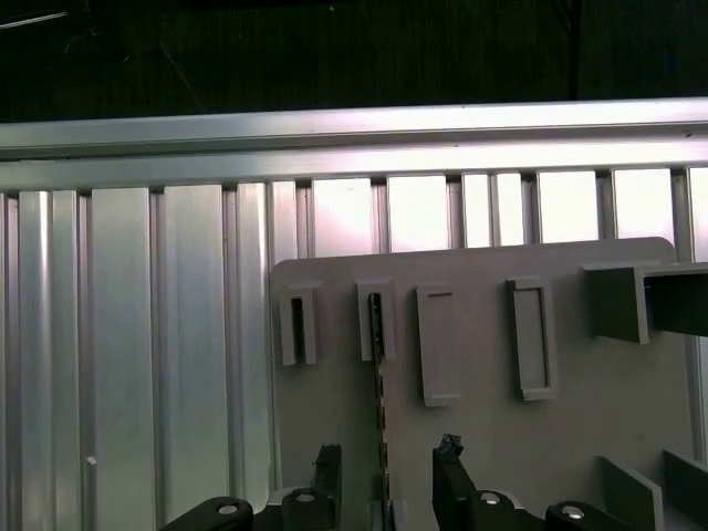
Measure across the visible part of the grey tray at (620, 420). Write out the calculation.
Physical size ≈ 20.8 cm
Opposite edges: (276, 400), (684, 374)
Size in pixels = √((684 − 276)² + (400 − 374)²) = 409 px
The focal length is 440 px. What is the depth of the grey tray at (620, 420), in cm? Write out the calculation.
Depth = focal length × physical size ÷ size in pixels = 440 × 20.8 ÷ 409 = 22.4 cm
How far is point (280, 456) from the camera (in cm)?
22.2
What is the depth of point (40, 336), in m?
0.227
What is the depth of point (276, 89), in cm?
101.4
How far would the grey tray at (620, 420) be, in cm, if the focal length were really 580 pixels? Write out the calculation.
Depth = focal length × physical size ÷ size in pixels = 580 × 20.8 ÷ 409 = 29.5 cm
